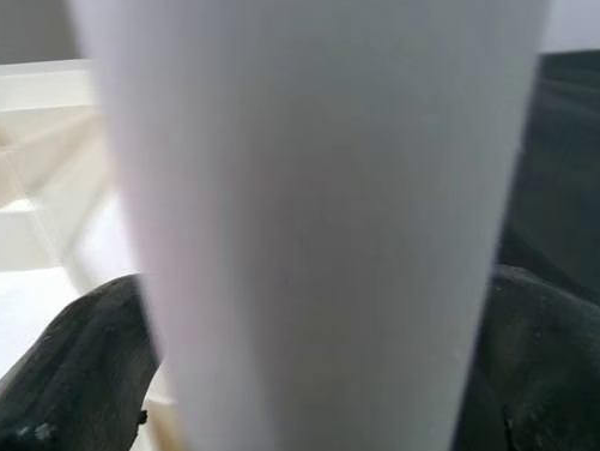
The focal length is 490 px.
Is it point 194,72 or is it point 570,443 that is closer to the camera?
point 194,72

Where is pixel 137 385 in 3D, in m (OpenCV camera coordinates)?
(-0.025, 0.024, 0.071)

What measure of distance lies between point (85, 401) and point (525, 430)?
60mm

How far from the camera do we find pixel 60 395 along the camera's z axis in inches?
2.29

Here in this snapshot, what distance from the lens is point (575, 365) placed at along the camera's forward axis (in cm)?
6.6

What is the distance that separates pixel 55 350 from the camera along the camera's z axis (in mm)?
63

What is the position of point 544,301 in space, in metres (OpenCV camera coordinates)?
(0.035, 0.011, 0.071)

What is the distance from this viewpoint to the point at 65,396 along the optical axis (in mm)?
59

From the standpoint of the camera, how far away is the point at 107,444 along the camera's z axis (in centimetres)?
6.3

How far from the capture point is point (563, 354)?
0.067 m

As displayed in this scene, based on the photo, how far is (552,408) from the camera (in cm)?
6.7

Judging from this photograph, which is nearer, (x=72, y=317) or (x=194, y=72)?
(x=194, y=72)

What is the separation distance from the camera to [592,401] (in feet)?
0.210

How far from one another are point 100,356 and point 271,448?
2.7cm

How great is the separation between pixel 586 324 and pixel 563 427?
0.56 inches

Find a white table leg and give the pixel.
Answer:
[309,236]

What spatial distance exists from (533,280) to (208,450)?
0.059 m
